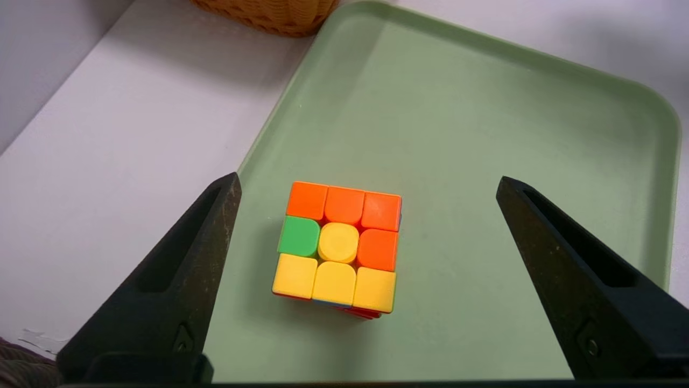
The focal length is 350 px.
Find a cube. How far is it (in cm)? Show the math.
Pixel: (336, 272)
Edge pixels: (331, 306), (347, 188)
Span in the image = √((347 - 331)² + (306 - 188)²) = 119 px
Physical span ≈ 5.6 cm
Distance from the camera = focal length · physical span / span in the image = 350 · 5.6 / 119 = 16.5 cm
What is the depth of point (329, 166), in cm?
24.0
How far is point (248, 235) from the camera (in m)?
0.222
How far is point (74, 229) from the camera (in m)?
0.228
